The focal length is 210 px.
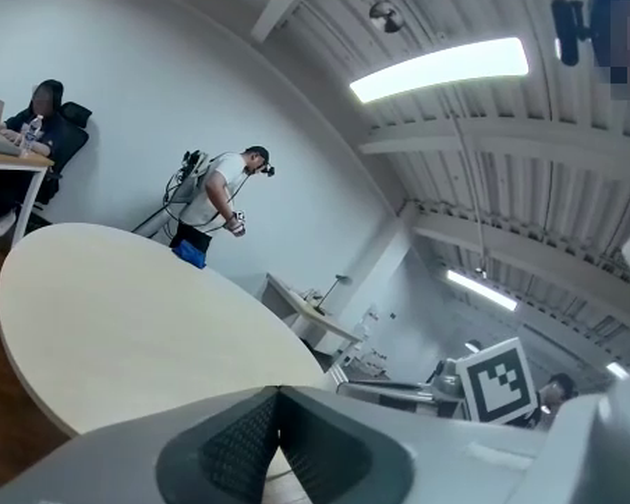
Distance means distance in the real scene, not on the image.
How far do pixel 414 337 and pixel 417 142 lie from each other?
167.25 inches

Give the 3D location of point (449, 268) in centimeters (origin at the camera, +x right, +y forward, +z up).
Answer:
(270.5, 397.9, -24.5)

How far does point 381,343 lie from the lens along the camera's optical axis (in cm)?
391.4

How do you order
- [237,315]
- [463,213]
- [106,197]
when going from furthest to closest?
[463,213] → [106,197] → [237,315]

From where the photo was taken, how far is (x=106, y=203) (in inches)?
51.11

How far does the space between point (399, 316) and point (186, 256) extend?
4056 millimetres

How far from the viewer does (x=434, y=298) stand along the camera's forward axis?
4.495m

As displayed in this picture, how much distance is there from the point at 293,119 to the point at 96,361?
7.858 feet

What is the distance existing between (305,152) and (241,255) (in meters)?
1.282

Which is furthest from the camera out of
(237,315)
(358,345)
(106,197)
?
(358,345)

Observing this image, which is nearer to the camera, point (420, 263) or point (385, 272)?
point (385, 272)

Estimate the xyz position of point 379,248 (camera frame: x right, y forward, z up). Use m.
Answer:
(0.909, 2.972, 0.061)

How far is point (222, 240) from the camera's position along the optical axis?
6.428ft

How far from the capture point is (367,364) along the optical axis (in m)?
3.672

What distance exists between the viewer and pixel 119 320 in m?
0.255

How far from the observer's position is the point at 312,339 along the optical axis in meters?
2.889

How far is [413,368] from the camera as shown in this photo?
4.665 m

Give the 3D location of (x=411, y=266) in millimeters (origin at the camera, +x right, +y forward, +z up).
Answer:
(1733, 3684, -224)

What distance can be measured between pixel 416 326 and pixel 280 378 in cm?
483.1

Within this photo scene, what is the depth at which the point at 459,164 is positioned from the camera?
2028 mm

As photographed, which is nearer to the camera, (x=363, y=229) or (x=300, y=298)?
(x=300, y=298)

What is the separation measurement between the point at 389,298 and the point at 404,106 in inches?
112.30

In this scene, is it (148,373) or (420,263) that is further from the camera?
(420,263)
